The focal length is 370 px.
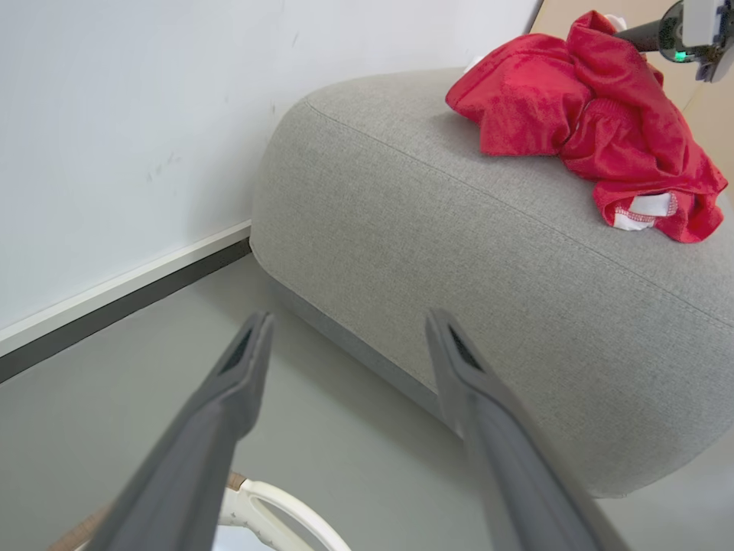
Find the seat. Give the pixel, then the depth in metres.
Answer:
(463,252), 0.352 metres

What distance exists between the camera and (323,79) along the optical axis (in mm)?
624

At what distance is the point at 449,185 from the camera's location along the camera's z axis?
359 mm

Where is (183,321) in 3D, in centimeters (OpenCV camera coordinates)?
(-27.2, 6.7, 53.3)

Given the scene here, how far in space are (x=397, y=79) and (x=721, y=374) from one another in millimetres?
446

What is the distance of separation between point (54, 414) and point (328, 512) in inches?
12.94

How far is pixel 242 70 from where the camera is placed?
18.89 inches

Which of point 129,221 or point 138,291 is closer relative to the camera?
point 129,221

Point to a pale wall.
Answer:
[42,154]

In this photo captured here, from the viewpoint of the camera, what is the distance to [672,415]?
1.042 ft

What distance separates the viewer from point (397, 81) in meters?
0.467

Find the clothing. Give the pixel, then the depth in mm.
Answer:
(585, 131), 345 mm

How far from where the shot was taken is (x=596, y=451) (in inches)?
13.98

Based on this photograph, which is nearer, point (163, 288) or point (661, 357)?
point (661, 357)

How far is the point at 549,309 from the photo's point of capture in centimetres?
33.2

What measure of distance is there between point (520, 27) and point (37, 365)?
1.669 metres

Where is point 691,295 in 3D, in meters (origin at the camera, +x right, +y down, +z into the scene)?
(0.261, 0.016, 0.309)

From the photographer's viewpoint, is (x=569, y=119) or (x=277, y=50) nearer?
(x=569, y=119)

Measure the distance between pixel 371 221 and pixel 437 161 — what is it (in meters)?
0.085

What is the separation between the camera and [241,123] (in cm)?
52.5
